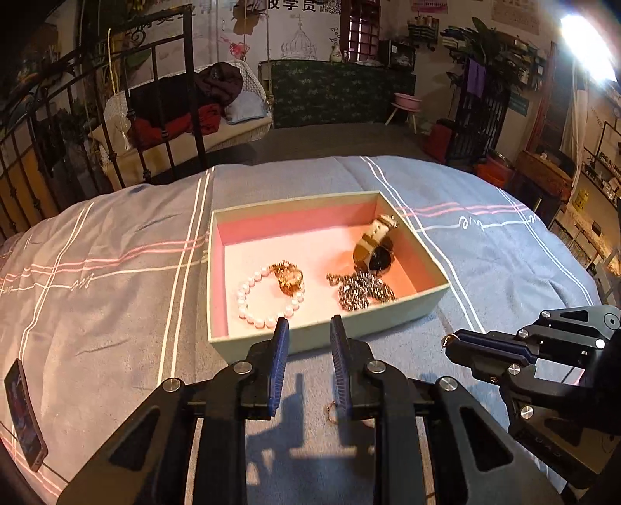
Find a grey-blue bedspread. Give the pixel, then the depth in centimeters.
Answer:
(117, 295), 22.4 centimeters

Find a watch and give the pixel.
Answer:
(375, 249)

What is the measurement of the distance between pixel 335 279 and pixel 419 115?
317.7cm

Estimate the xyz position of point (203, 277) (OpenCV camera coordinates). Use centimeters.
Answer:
(-12.0, 1.7, 24.8)

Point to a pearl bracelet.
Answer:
[256, 307]

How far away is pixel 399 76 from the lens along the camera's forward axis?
214.0 centimetres

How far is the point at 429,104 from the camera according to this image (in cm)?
225.0

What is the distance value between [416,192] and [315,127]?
2200 millimetres

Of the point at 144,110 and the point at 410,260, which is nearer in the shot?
the point at 410,260

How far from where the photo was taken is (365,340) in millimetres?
198

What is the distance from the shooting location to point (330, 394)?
16.4 centimetres

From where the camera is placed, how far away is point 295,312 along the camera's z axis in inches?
8.59

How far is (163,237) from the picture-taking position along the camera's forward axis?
0.298 meters

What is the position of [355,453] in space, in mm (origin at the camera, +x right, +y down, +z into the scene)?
(33, 138, 129)

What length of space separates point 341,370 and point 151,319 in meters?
0.226

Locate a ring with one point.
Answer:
[331, 412]

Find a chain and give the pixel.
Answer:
(361, 291)

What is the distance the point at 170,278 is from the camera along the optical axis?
25.1cm

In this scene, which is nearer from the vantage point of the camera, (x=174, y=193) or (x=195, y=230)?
(x=195, y=230)

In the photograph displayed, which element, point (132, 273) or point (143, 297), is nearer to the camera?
point (143, 297)

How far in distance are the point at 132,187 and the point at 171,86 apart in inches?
48.64

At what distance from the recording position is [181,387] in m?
0.063

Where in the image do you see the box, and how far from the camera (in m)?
[388, 317], 0.184 m
